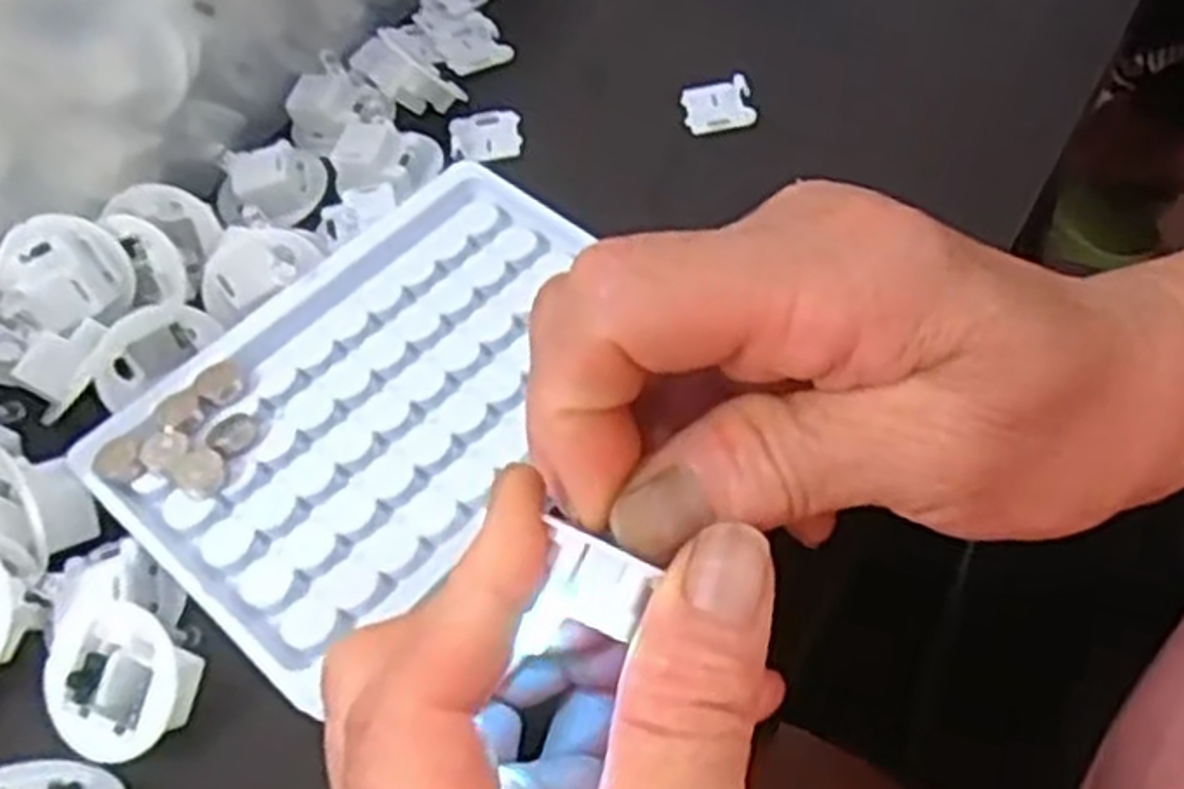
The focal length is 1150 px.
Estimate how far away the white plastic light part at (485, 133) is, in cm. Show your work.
Opposite edges: (449, 137), (523, 137)
Real size: about 2.3 cm
Size in the image = 523 - 449 = 74 px
Depth = focal length * real size / size in the image = 1150 * 2.3 / 74 = 35.7 cm
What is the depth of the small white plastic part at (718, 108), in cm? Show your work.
Opposite edges: (684, 115), (751, 95)
Real size: about 2.2 cm
Size in the image = sqrt((751 - 684)^2 + (115 - 95)^2) = 70 px
Depth = focal length * real size / size in the image = 1150 * 2.2 / 70 = 36.1 cm
